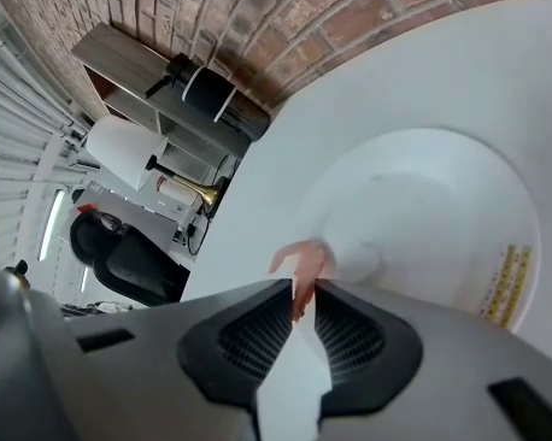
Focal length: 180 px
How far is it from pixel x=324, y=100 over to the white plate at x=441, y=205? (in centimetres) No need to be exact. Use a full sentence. The distance from pixel x=324, y=100 to the white plate at x=441, y=205 is 22 cm.
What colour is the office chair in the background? The office chair is black.
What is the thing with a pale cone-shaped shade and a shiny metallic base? It's a lamp.
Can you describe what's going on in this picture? A gripper with two dark, ridged fingertips is at a small pinkish item that looks like a shrimp, beside a round white plate on a white table. Behind the table are a brick wall, a lamp, a dark cylindrical container and an office chair.
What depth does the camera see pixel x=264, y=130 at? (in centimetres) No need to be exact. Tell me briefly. The picture puts pixel x=264, y=130 at a depth of 37 cm.
